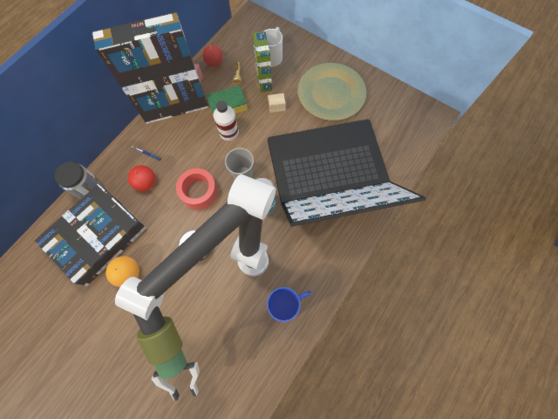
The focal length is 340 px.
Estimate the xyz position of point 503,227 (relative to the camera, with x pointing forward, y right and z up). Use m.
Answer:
(1.770, 1.172, -0.093)

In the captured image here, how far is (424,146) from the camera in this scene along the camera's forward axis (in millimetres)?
1035

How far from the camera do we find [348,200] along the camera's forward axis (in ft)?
2.870

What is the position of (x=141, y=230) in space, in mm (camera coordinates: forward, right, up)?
(949, -384, -60)

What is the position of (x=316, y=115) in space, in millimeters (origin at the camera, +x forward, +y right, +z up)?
(1056, 115, 292)

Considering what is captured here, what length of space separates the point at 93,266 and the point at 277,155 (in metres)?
0.583

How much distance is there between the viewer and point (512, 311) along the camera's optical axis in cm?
163.8

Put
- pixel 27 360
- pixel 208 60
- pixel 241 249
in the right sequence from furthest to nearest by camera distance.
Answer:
pixel 208 60 → pixel 27 360 → pixel 241 249

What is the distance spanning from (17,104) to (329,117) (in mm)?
844

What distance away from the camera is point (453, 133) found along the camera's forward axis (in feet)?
6.390

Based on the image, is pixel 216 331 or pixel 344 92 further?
pixel 344 92

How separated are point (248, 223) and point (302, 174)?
39.6cm

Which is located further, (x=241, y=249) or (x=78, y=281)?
(x=78, y=281)

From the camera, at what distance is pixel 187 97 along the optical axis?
1014 mm

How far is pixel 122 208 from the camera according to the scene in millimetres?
915

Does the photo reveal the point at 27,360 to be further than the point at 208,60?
No

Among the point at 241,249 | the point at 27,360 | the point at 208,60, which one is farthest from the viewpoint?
the point at 208,60

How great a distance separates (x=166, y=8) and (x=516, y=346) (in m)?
2.022

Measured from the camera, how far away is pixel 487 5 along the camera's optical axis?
2249mm

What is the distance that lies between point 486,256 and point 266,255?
1.368 m

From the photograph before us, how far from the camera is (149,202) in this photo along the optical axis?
0.986m

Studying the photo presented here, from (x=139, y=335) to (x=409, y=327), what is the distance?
134.1cm

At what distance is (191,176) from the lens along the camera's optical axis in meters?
0.972
